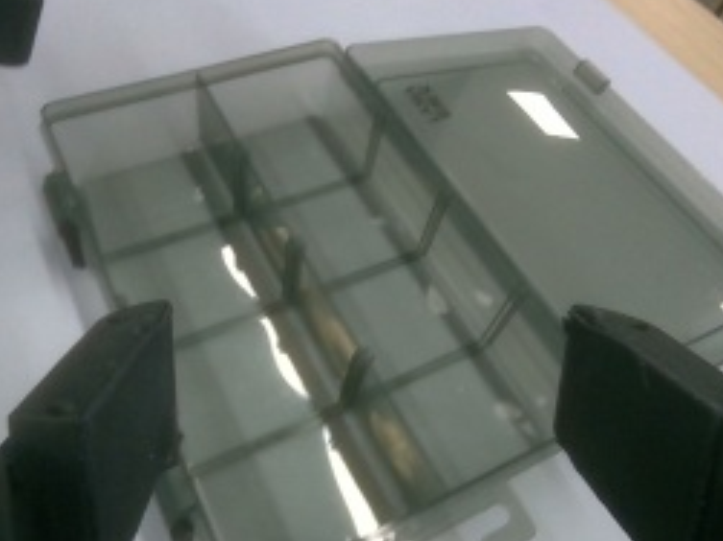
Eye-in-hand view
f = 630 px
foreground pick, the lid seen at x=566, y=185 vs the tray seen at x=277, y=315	the tray
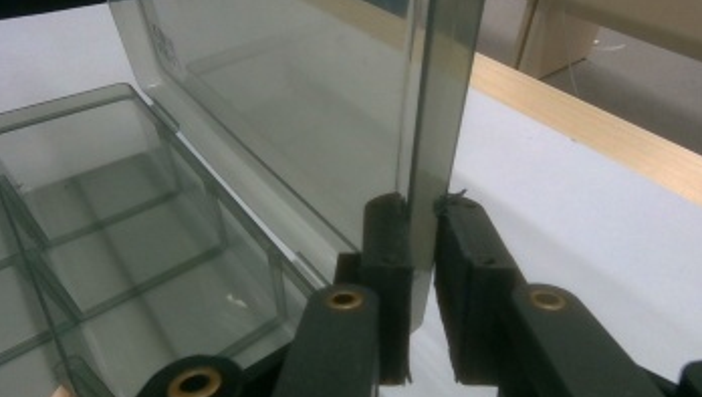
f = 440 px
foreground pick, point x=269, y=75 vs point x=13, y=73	point x=269, y=75
